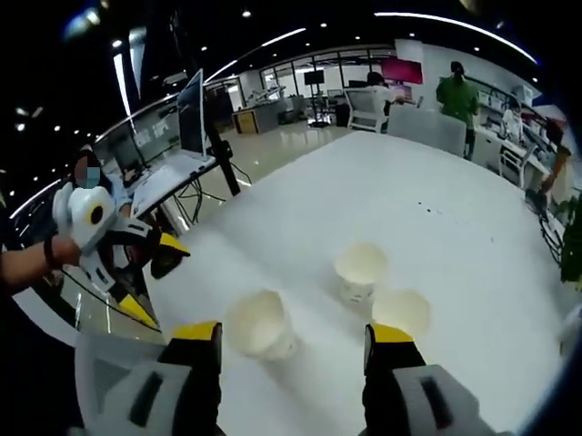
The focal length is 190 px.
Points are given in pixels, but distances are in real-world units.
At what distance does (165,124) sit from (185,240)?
213.66 inches

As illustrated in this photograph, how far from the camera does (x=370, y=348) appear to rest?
7.6 centimetres

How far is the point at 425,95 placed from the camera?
6.429ft

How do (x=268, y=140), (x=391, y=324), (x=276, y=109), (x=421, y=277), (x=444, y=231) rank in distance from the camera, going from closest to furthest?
(x=391, y=324), (x=421, y=277), (x=444, y=231), (x=268, y=140), (x=276, y=109)

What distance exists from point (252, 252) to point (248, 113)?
14.493 ft

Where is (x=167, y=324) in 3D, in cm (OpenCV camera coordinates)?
(-23.7, 17.4, 27.7)

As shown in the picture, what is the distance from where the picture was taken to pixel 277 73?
150.89 inches

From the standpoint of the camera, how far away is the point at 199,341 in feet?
0.253

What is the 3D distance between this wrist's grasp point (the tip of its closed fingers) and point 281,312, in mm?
55

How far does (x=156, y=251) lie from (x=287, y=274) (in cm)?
21.4

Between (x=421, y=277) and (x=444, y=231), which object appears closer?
(x=421, y=277)

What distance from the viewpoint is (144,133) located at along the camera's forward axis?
3.465m

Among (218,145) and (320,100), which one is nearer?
(218,145)

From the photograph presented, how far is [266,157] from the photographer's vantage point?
8.938 feet

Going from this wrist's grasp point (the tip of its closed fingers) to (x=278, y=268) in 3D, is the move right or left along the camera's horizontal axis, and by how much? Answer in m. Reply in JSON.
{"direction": "left", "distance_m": 0.036}

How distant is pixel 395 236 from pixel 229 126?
577.7 centimetres

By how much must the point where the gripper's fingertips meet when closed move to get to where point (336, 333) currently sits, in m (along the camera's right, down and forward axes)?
(0.050, 0.085, 0.109)

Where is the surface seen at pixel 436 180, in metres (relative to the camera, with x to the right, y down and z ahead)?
(0.467, -0.173, 0.470)

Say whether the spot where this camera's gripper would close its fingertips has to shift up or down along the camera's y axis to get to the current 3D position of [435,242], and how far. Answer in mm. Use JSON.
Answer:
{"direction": "up", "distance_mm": 36}

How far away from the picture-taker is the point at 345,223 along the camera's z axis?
1.296 feet

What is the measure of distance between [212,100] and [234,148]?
7.827 ft

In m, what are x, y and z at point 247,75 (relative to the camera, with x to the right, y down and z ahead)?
(-1.282, -4.560, 3.993)

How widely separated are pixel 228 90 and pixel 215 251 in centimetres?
582.3

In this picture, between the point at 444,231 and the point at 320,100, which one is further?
the point at 320,100

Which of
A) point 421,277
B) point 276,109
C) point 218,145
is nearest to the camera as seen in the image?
point 421,277

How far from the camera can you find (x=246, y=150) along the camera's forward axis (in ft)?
10.713

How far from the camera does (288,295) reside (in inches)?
11.64
